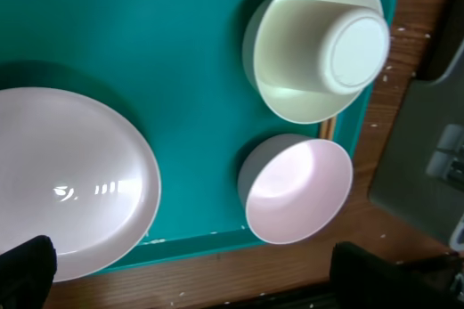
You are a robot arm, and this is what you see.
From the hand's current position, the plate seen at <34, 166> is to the left.
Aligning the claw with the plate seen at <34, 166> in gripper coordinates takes 136 mm left and 48 mm down.
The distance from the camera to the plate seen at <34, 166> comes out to 245 mm.
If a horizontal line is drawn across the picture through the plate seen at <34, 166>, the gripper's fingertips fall below it.
